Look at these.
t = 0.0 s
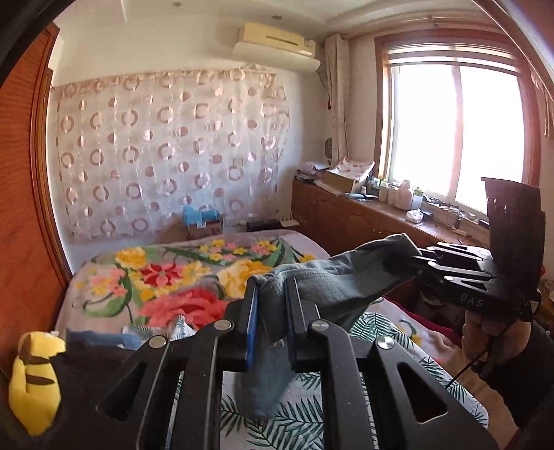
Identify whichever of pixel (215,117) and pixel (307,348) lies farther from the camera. pixel (215,117)
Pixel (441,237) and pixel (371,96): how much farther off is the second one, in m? ~0.56 metres
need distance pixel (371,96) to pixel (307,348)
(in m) ~2.18 metres
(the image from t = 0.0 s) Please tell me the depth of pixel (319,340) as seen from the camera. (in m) ~0.07 metres
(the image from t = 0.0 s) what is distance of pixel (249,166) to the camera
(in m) ~1.92 metres
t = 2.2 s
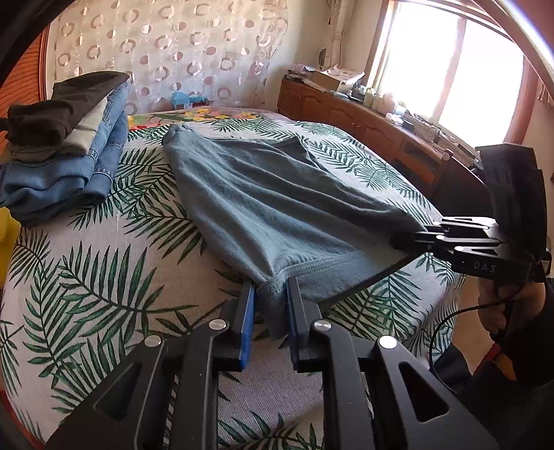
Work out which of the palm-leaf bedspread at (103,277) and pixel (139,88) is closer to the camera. the palm-leaf bedspread at (103,277)
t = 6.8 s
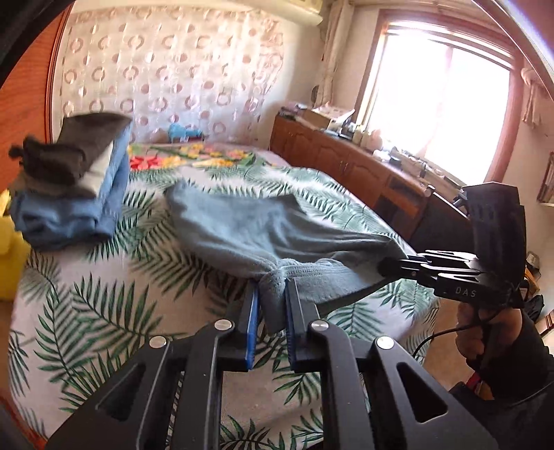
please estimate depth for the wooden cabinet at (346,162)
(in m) ~1.53 metres
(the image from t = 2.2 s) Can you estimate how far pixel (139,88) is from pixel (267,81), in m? ~1.26 metres
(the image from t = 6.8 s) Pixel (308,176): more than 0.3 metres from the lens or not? yes
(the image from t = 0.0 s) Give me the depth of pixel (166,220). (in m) ~1.76 metres
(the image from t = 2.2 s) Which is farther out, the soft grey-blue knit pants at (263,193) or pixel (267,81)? pixel (267,81)
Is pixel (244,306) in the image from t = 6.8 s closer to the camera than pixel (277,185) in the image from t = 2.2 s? yes
